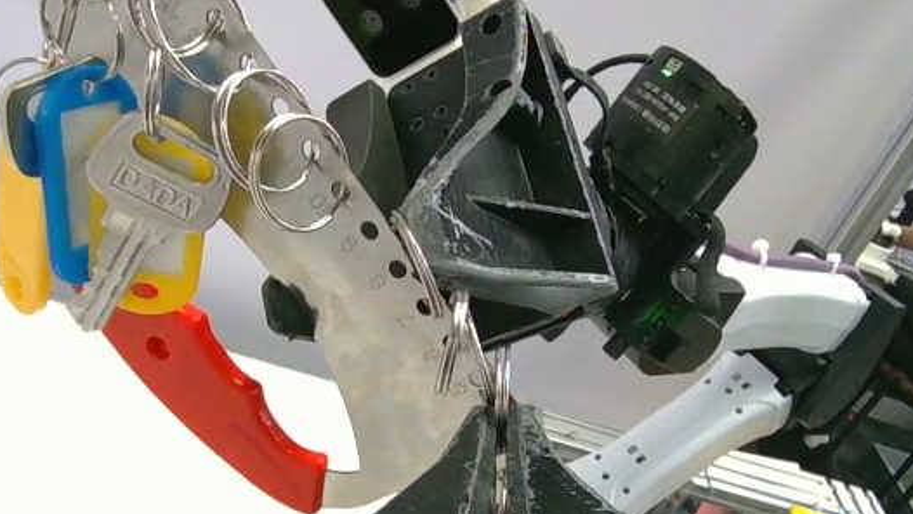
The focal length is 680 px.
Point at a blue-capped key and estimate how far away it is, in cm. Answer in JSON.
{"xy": [78, 105], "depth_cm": 13.1}
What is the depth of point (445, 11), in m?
0.25
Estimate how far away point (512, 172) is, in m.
0.21
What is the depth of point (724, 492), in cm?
83.6
